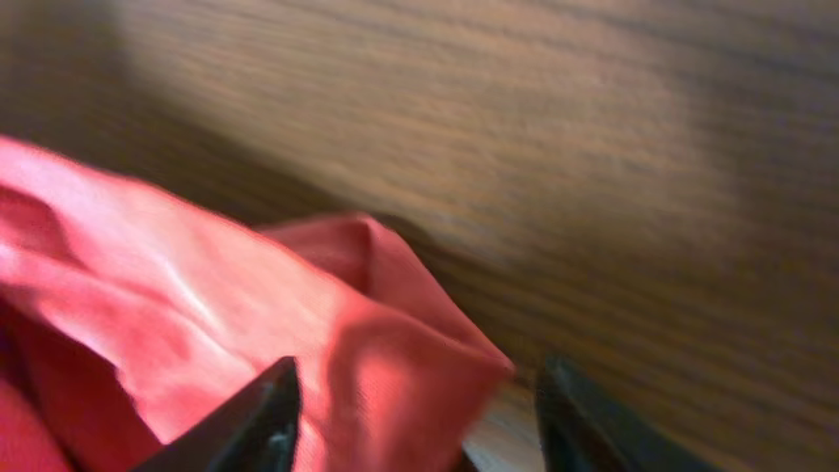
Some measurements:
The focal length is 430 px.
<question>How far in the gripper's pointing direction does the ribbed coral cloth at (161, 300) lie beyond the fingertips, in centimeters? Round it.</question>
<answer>6 cm</answer>
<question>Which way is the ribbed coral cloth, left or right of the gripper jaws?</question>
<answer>Left</answer>
